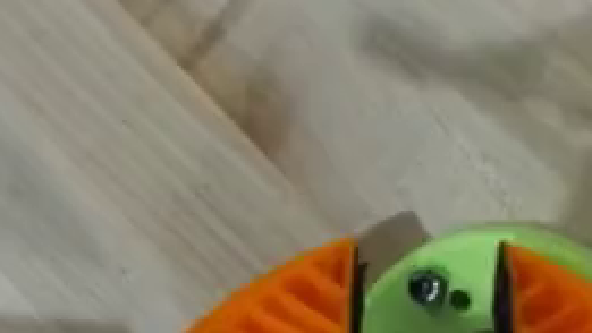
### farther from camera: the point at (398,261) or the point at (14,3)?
The point at (14,3).

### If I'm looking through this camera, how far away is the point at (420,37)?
Around 9.0 inches.

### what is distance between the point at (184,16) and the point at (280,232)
Around 2.7 inches.

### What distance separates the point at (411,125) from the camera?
Around 9.1 inches.

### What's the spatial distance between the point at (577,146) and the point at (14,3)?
Around 6.8 inches.

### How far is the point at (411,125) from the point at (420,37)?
Around 0.9 inches.

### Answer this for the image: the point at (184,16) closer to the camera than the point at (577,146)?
No.

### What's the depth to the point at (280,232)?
Around 9.6 inches.

